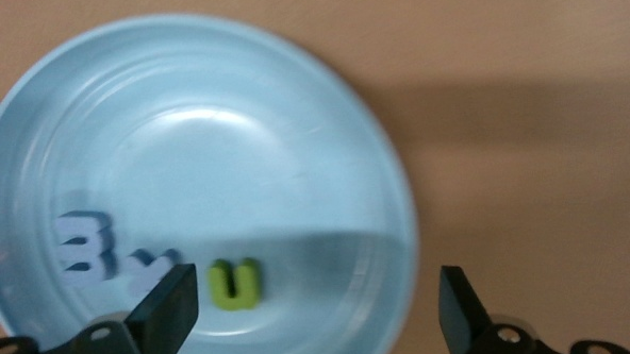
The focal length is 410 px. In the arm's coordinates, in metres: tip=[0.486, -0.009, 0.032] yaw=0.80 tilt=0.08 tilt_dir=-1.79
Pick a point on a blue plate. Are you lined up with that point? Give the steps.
Blue plate: pixel (352, 161)
Going straight down, the gripper lands at: (327, 253)
Offset right in the image ≈ 0.013 m
Offset up in the image ≈ 0.045 m
Image right, in the arm's axes = (cos(yaw), sin(yaw)) = (cos(0.80), sin(0.80)) = (0.697, 0.717)
Image up, in the arm's axes = (-sin(yaw), cos(yaw)) = (-0.717, 0.697)
Move = offset right × image right + offset up × image up = 0.013 × (0.697, 0.717) + 0.045 × (-0.717, 0.697) = (-0.023, 0.041) m
New position = tip + move = (0.486, -0.009) + (-0.023, 0.041) = (0.463, 0.032) m
Distance to move = √((-0.023)² + 0.041²) = 0.047 m
Lined up (within 0.02 m)? 0.047 ≥ 0.02, so no
